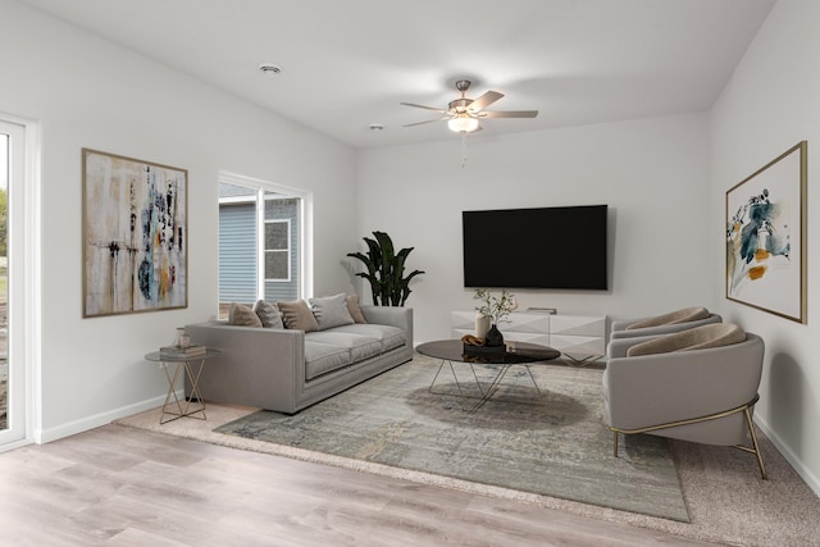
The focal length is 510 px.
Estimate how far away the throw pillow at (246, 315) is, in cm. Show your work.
Opposite edges: (227, 319), (261, 322)
Actual span ~ 29.0 cm
Span in pixels = sqrt((261 - 227)**2 + (322 - 319)**2) = 34 px
Depth = focal length * actual span / span in pixels = 510 * 29.0 / 34 = 435.0 cm
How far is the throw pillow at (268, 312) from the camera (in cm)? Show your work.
Opposite edges: (260, 299), (277, 328)
Actual span ~ 30.1 cm
Span in pixels = sqrt((277 - 260)**2 + (328 - 299)**2) = 34 px
Depth = focal length * actual span / span in pixels = 510 * 30.1 / 34 = 451.5 cm
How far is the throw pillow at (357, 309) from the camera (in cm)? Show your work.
Opposite edges: (350, 294), (360, 323)
Actual span ~ 35.8 cm
Span in pixels = sqrt((360 - 350)**2 + (323 - 294)**2) = 31 px
Depth = focal length * actual span / span in pixels = 510 * 35.8 / 31 = 589.0 cm
